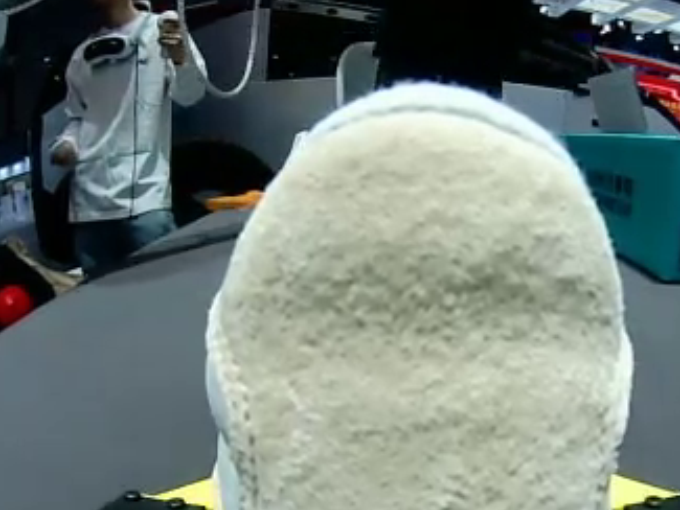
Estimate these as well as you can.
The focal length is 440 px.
distance camera to pixel (658, 218) ... 0.35 metres.
extra depth of pixel (178, 141) over pixel (118, 465) ... 2.50 metres.
pixel (605, 7) rearward offset from pixel (268, 80) ... 1.51 metres.
pixel (118, 465)–pixel (658, 218) distance ... 0.46 metres.
pixel (222, 86) z-depth ... 2.58 metres.
pixel (574, 492) z-depth ... 0.05 metres.
pixel (222, 86) to pixel (178, 141) straight line ... 0.43 metres.
